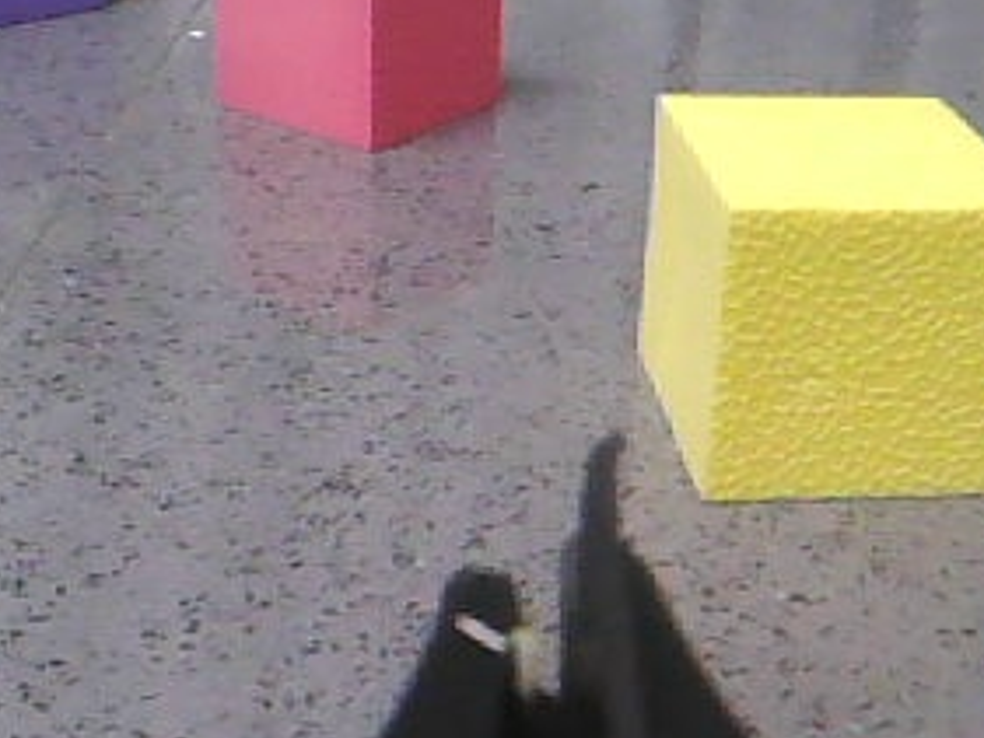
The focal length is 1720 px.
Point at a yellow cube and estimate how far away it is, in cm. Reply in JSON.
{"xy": [849, 250], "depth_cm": 30.2}
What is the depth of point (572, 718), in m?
0.093
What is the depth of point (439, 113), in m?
0.503
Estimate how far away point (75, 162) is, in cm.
46.6
